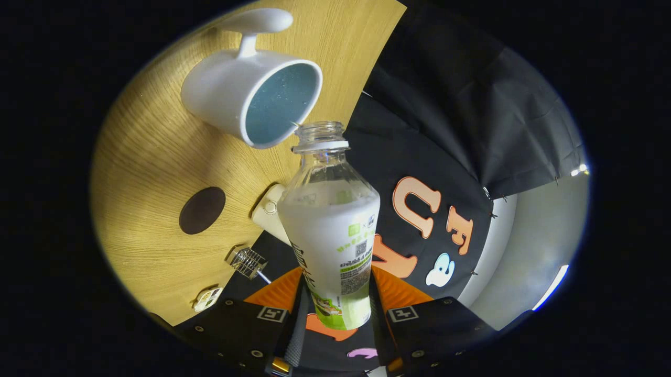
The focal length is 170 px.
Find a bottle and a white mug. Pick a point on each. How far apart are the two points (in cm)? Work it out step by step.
Bottle: at (329, 200), depth ≈ 7.7 cm
White mug: at (250, 88), depth ≈ 4.4 cm
Gap in the image plane ≈ 5.5 cm
Depth gap = 7.7 - 4.4 = 3.3 cm
Straight-line distance = √(gap in the image plane² + depth gap²) = √(5.5² + 3.3²) = 6.4 cm
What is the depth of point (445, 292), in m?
0.691
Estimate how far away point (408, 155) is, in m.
0.804
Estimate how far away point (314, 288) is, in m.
0.103
